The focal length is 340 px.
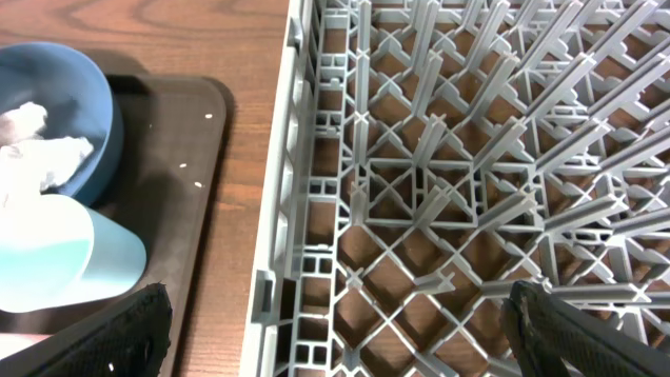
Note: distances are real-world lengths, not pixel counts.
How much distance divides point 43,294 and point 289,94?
0.723ft

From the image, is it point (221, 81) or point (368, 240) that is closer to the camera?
point (368, 240)

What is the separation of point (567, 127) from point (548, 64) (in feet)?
0.213

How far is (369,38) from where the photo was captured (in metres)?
0.325

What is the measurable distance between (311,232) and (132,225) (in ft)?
0.544

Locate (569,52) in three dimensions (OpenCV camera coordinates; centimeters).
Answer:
(23.3, -13.6, 33.9)

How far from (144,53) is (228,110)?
0.129 metres

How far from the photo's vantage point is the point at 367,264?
0.949ft

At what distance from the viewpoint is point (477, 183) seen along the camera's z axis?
29.1 centimetres

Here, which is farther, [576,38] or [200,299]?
[576,38]

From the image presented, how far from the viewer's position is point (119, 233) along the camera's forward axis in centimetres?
26.4

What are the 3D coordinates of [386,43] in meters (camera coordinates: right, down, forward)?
(0.050, -0.143, 0.337)

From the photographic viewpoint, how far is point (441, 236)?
0.938 feet

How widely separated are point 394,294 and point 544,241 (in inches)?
5.02

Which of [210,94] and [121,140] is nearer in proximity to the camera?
[121,140]

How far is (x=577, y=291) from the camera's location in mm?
232

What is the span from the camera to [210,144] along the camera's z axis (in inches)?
13.05

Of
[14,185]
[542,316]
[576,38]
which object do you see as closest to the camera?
[542,316]

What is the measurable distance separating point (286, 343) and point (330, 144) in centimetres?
17.4

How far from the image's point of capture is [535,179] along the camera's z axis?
29.6 centimetres

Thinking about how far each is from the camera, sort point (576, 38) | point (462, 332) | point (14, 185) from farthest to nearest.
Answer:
point (576, 38)
point (14, 185)
point (462, 332)

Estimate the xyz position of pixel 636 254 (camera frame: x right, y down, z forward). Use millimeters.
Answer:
(240, 52, 272)

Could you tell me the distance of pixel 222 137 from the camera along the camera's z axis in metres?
0.337
